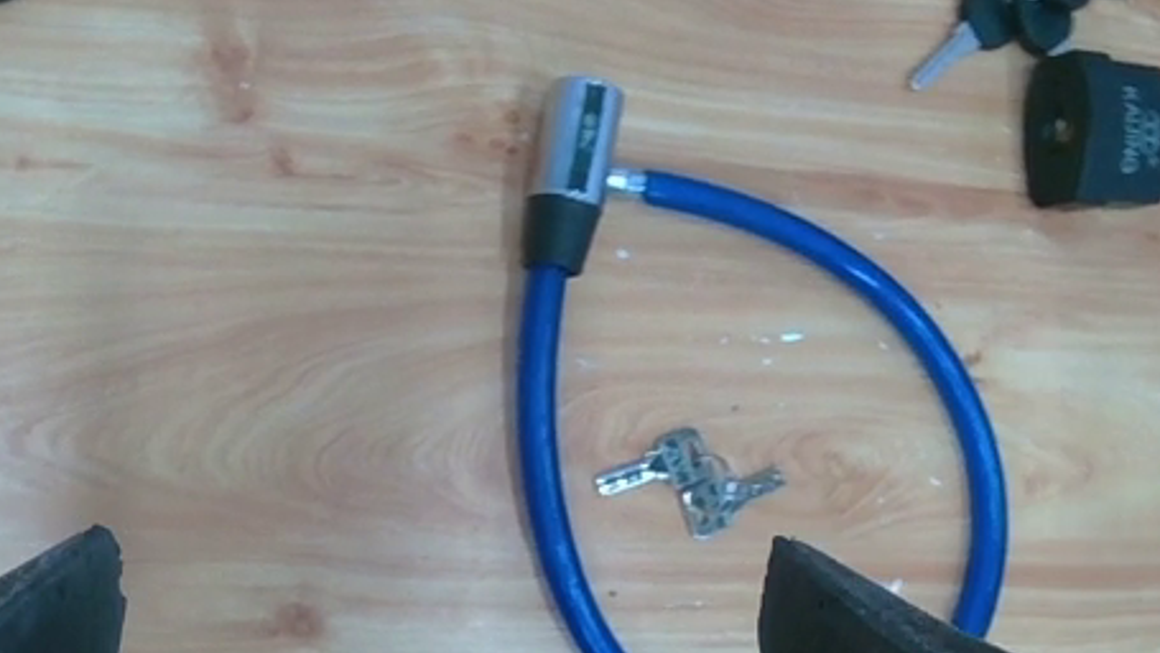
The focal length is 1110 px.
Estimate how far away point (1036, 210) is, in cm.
42.5
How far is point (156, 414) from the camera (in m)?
0.330
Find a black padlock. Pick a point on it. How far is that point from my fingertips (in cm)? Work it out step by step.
Where the fingertips would meet: at (437, 563), depth ≈ 14.9 cm
Black padlock: at (1110, 128), depth ≈ 40.1 cm
Forward = object depth − fingertip depth = 40.1 − 14.9 = 25.2 cm
Right of the fingertips ≈ 24.5 cm
Down from the fingertips ≈ -12.9 cm
Distance = √(forward² + right² + down²) = √(25.2² + 24.5² + (-12.9)²) = 37.4 cm
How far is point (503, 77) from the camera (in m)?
0.365
